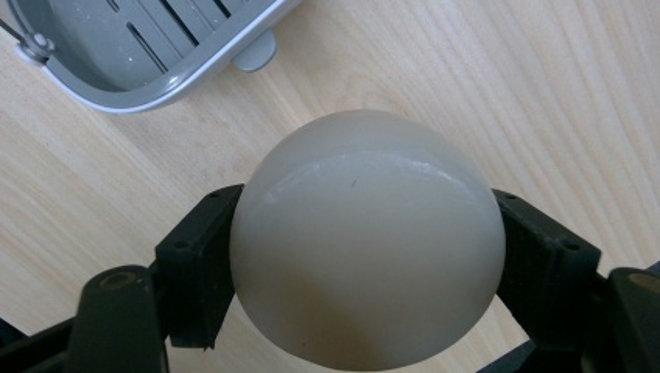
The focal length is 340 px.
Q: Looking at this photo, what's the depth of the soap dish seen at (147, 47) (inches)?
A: about 5.3 in
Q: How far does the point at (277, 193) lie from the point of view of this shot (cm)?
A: about 7.0 cm
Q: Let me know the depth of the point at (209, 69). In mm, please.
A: about 123 mm
